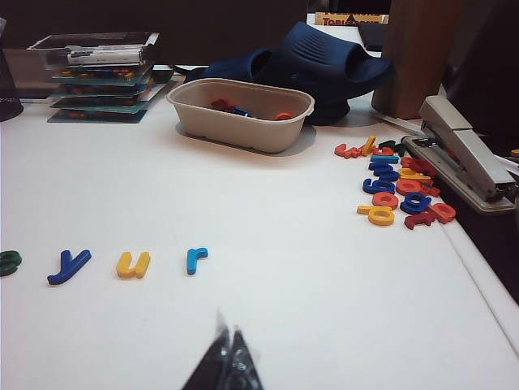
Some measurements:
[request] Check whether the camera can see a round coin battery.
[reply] nope
